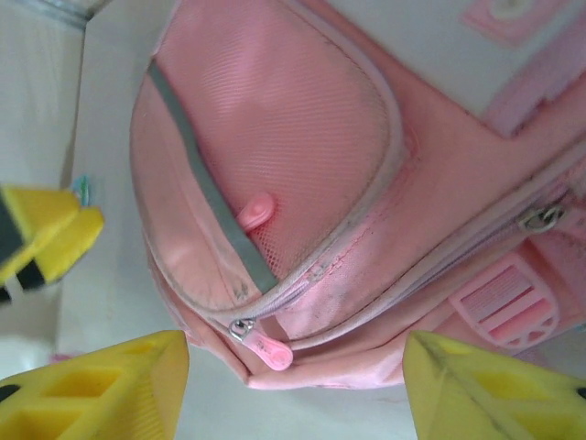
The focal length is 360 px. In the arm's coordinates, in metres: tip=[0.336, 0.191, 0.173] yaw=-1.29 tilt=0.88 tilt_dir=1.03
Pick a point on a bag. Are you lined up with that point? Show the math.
Bag: at (330, 210)
Where the gripper would land if lowered vertically: (419, 315)
Offset right in the image ≈ -0.018 m
Offset up in the image ≈ 0.045 m
Image right, in the arm's axes = (cos(yaw), sin(yaw)) = (cos(-1.29), sin(-1.29)) = (0.277, -0.961)
Image up, in the arm's axes = (-sin(yaw), cos(yaw)) = (0.961, 0.277)
Move = offset right × image right + offset up × image up = -0.018 × (0.277, -0.961) + 0.045 × (0.961, 0.277) = (0.038, 0.030) m
Goal = tip + move = (0.336, 0.191) + (0.038, 0.030) = (0.374, 0.221) m
Distance to move = √(0.038² + 0.030²) = 0.048 m
Lined up (within 0.02 m)? 0.048 ≥ 0.02, so no
